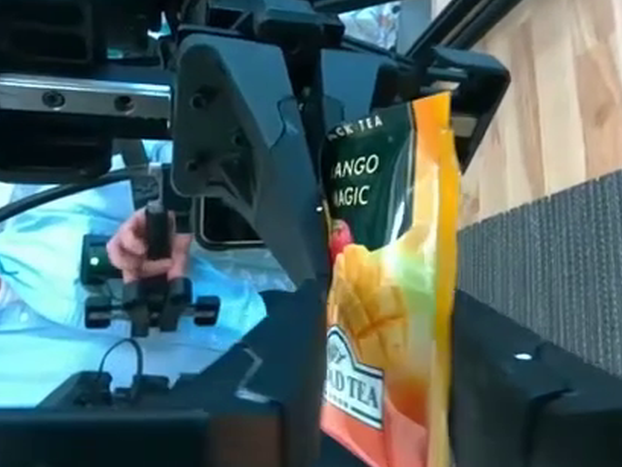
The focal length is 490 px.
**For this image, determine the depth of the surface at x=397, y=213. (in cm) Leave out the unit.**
10.1

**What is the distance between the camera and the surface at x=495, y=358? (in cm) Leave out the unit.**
7.0

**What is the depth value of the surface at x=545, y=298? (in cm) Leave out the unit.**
39.9

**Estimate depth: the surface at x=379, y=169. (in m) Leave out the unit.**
0.107

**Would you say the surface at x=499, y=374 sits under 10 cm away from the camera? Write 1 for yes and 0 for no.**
1

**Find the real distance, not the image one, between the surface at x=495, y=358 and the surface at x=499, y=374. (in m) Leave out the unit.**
0.003

